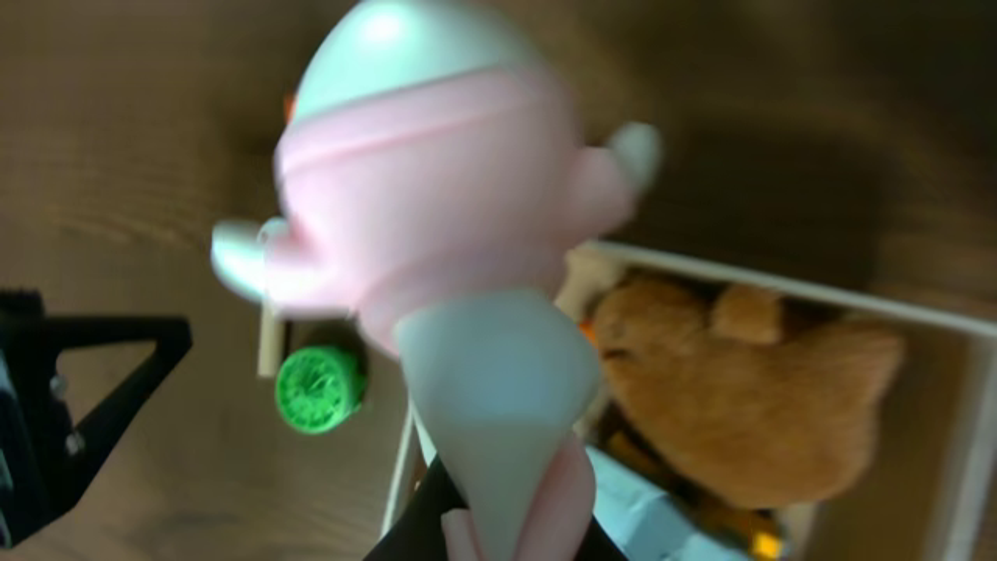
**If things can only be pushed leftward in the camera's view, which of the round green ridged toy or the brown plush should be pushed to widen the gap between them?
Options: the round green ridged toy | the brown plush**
the round green ridged toy

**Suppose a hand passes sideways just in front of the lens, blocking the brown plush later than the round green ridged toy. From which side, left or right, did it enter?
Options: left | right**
left

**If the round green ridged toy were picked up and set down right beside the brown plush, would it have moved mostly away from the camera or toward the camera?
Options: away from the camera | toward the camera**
toward the camera

